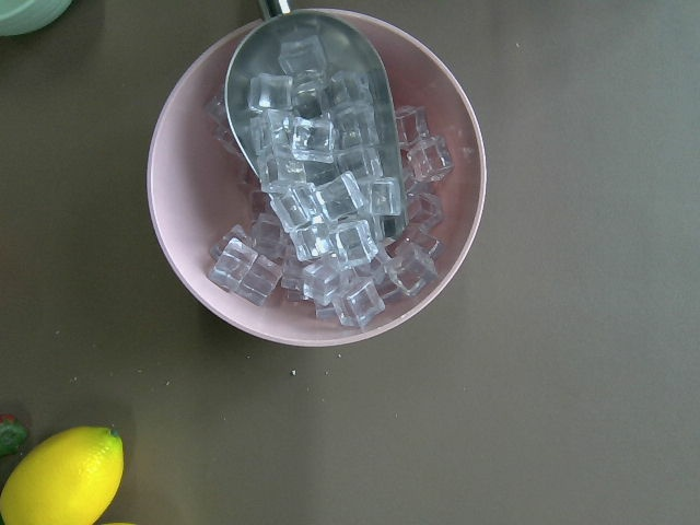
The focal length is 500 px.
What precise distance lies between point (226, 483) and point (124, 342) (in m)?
0.135

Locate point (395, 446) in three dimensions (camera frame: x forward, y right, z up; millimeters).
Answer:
(381, 34, -141)

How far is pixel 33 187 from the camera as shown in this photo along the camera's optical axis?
0.403 m

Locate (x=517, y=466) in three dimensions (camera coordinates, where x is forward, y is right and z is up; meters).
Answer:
(0.377, 0.125, -0.154)

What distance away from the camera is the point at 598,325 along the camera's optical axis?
0.378 m

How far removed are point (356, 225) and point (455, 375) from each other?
0.155 meters

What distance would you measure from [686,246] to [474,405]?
7.81 inches

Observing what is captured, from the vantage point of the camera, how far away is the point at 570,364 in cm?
37.7

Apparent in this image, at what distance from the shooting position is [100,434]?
364mm

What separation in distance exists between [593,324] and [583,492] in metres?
0.125

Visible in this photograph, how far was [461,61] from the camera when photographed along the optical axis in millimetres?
391

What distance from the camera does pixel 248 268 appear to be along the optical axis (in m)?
0.328

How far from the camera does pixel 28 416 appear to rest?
1.298 ft

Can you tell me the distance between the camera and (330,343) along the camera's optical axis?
29.0 cm

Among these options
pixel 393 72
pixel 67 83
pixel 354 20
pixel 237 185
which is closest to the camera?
pixel 354 20

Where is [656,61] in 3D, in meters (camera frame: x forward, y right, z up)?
(0.383, 0.234, 0.152)

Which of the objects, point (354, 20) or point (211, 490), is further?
point (211, 490)

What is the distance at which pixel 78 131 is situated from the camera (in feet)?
1.322

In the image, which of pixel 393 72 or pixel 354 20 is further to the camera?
pixel 393 72

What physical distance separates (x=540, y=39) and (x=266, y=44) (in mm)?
222

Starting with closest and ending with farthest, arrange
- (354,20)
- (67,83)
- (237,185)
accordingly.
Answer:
(354,20), (237,185), (67,83)

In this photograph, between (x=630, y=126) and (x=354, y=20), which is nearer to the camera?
(x=354, y=20)
